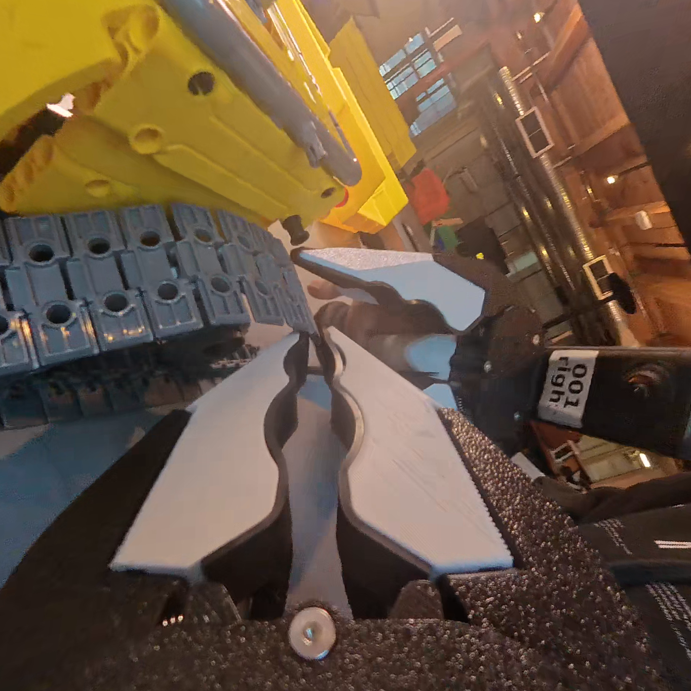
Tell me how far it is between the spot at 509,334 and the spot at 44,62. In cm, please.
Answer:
20.7 centimetres
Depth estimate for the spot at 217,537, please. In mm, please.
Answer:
64 millimetres
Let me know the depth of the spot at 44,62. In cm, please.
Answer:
6.7 centimetres
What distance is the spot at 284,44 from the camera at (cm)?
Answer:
10.8 centimetres
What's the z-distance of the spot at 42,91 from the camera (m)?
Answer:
0.068 metres
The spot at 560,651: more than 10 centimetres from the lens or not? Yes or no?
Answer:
no
